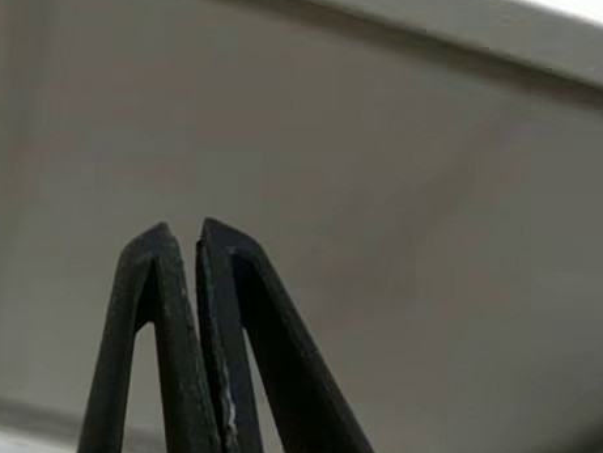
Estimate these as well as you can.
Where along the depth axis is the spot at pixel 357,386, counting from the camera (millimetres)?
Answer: Looks like 924 mm.
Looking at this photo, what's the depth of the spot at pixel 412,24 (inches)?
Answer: 20.4 in, roughly.
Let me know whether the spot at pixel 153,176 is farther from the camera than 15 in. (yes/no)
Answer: yes
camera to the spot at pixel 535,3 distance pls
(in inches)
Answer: I'd say 20.3 in.
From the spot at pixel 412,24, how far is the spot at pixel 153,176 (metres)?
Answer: 0.229 m or so.
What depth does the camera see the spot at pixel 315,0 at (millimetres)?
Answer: Close to 503 mm.
